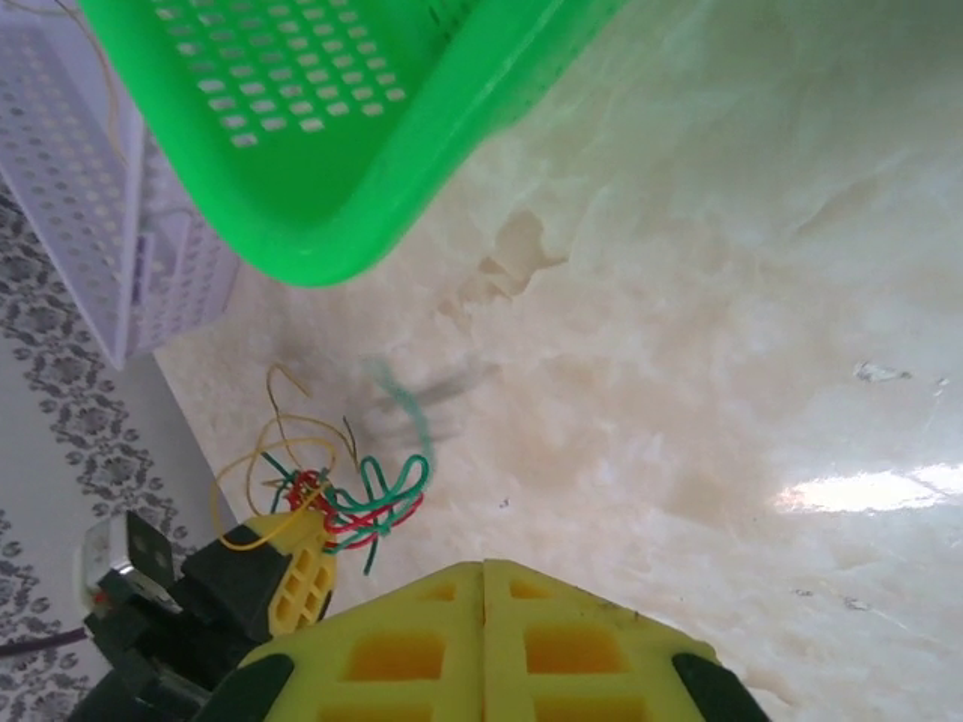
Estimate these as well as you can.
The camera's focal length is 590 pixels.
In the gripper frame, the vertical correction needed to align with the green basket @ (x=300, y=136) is 2.2 inches up.
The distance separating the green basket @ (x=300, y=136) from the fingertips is 6.5 inches.
